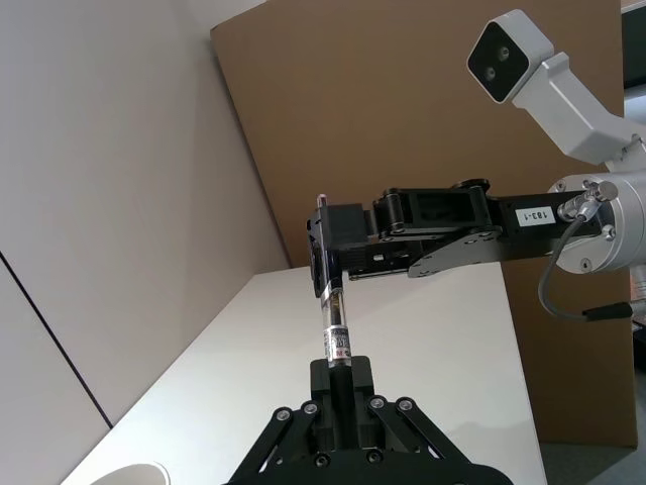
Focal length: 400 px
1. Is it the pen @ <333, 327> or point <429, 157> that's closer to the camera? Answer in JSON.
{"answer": "pen @ <333, 327>"}
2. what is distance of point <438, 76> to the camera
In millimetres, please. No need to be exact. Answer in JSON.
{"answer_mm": 697}
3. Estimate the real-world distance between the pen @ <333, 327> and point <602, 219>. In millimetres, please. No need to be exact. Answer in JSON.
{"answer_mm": 160}
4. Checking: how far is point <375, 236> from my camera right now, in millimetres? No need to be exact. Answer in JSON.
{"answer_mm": 168}
